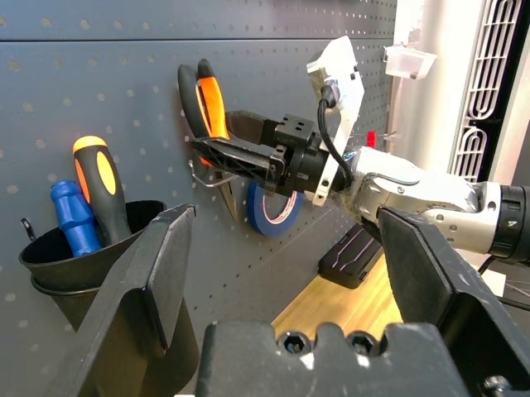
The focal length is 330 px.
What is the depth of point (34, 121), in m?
0.21
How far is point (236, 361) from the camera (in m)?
0.05
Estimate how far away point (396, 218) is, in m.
0.11
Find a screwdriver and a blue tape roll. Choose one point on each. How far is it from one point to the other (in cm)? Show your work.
Screwdriver: at (98, 177), depth ~ 21.7 cm
Blue tape roll: at (273, 227), depth ~ 44.6 cm
Difference across the image ~ 13.6 cm
Depth difference = 44.6 - 21.7 = 22.9 cm
Straight-line distance = sqrt(difference across the image**2 + depth difference**2) = sqrt(13.6**2 + 22.9**2) = 26.6 cm
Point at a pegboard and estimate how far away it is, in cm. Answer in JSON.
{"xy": [69, 90], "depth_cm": 22.7}
